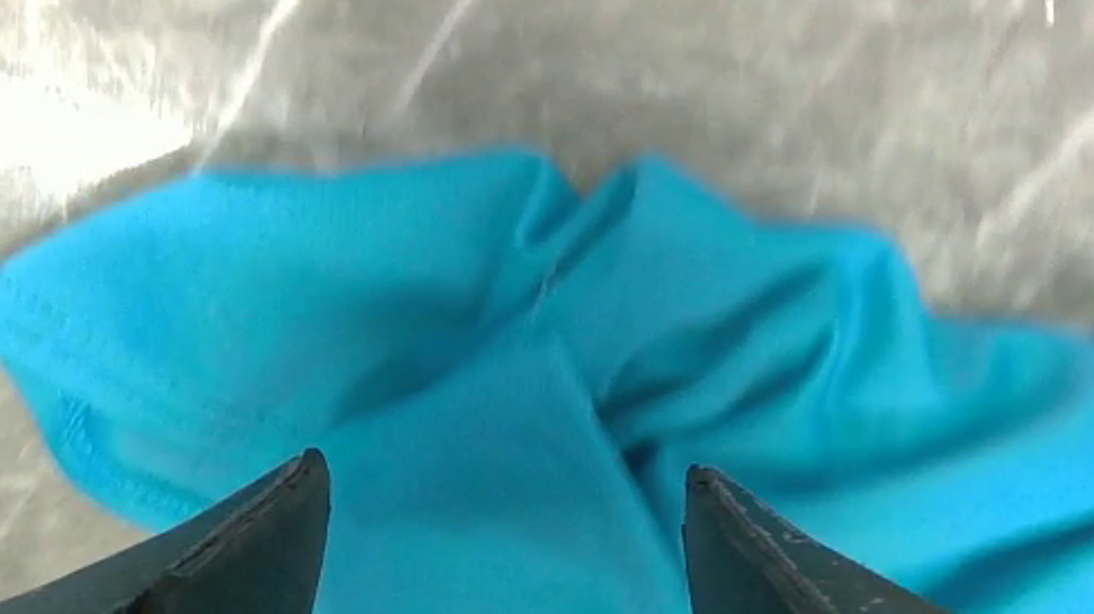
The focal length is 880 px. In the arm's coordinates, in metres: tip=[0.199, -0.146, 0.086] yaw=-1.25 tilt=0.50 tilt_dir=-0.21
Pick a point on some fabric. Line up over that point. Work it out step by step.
Fabric: pixel (510, 355)
Where the gripper would land: (450, 351)
Error right in the picture ≈ 0.012 m
Error up in the picture ≈ 0.001 m
Picture right, in the arm's axes = (cos(yaw), sin(yaw)) = (cos(-1.25), sin(-1.25)) = (0.315, -0.949)
Picture up, in the arm's axes = (-sin(yaw), cos(yaw)) = (0.949, 0.315)
Move = error right × picture right + error up × picture up = 0.012 × (0.315, -0.949) + 0.001 × (0.949, 0.315) = (0.005, -0.011) m
Target = tip + move = (0.199, -0.146) + (0.005, -0.011) = (0.204, -0.157) m
Length of the move = √(0.005² + (-0.011)²) = 0.012 m
Lined up already (within 0.02 m)? 0.012 < 0.02, so yes
